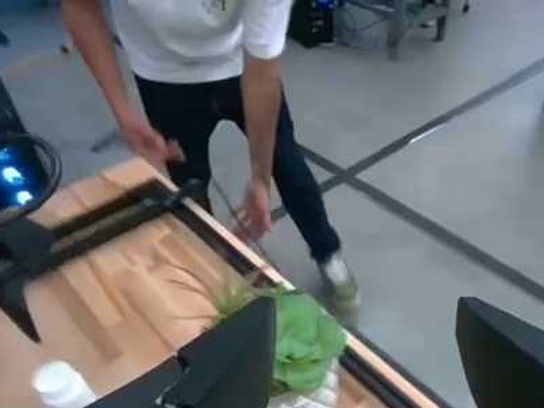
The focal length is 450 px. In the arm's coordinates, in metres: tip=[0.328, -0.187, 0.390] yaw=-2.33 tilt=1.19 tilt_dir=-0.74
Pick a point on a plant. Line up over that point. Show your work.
Plant: pixel (289, 364)
Going straight down, the gripper lands: below the image
Error right in the image ≈ -0.058 m
Error up in the image ≈ 0.147 m
Image right, in the arm's axes = (cos(yaw), sin(yaw)) = (cos(-2.33), sin(-2.33)) = (-0.688, -0.725)
Image up, in the arm's axes = (-sin(yaw), cos(yaw)) = (0.725, -0.688)
Move = error right × image right + error up × image up = -0.058 × (-0.688, -0.725) + 0.147 × (0.725, -0.688) = (0.146, -0.059) m
Goal = tip + move = (0.328, -0.187) + (0.146, -0.059) = (0.474, -0.246) m
Length of the move = √(0.146² + (-0.059)²) = 0.157 m
Already lined up (within 0.02 m)? 0.157 ≥ 0.02, so no
